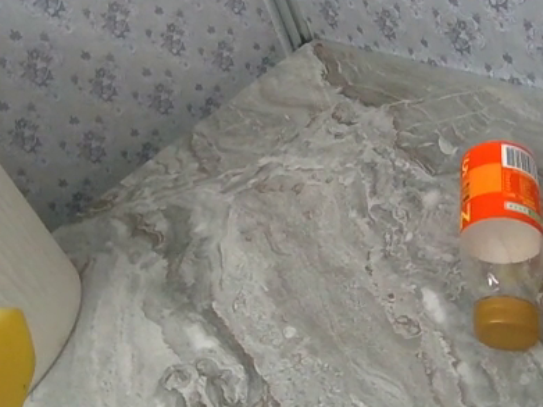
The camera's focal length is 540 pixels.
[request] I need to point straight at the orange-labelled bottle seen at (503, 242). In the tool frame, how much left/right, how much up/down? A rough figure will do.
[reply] Move the gripper 15 cm to the right and 16 cm down.
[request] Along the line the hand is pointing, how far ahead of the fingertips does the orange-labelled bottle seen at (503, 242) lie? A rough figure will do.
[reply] Close to 23 cm.
